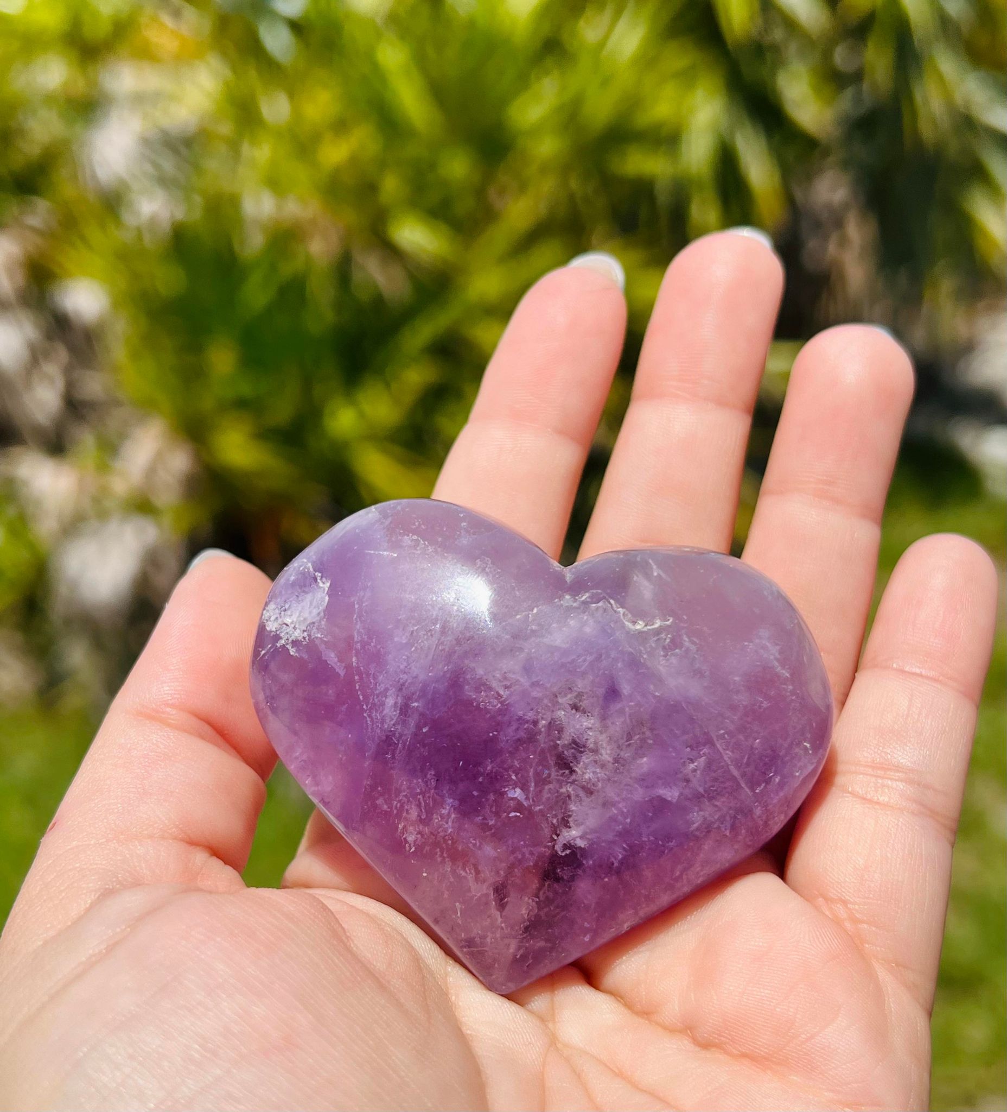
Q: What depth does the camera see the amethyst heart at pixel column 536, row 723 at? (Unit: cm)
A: 15.2
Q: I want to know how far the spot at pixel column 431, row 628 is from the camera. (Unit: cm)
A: 15.4
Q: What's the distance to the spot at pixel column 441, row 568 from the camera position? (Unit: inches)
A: 6.2
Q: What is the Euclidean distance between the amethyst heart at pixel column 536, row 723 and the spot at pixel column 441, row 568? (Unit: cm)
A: 2.0
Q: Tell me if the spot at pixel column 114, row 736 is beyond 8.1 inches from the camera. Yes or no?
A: no
